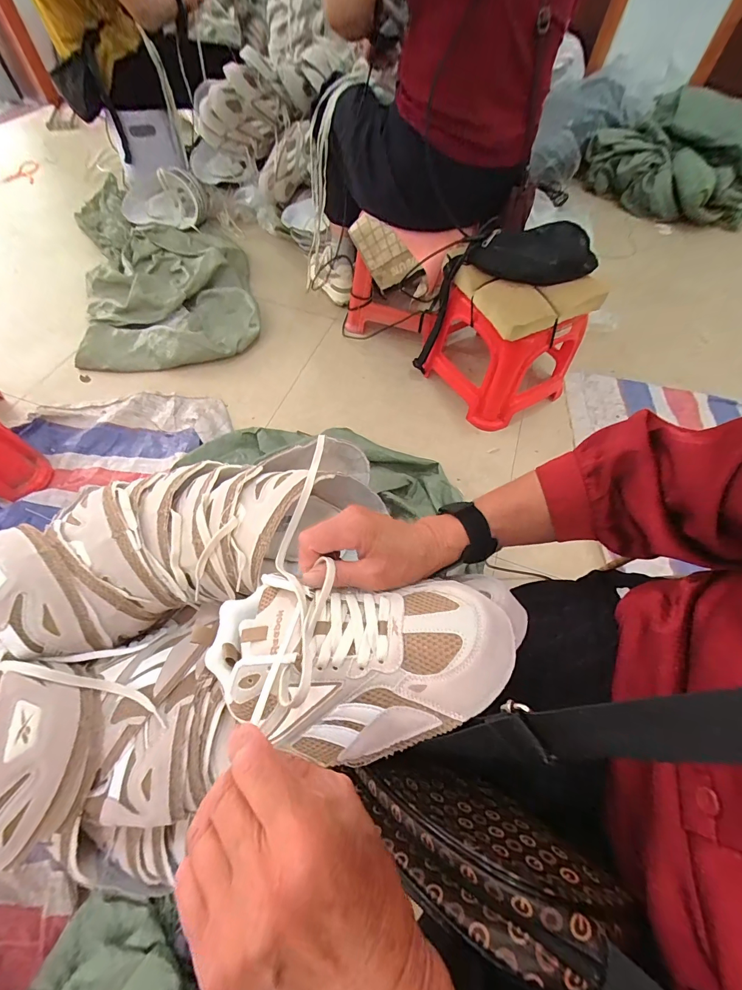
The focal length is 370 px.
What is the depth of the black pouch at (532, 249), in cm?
73.9
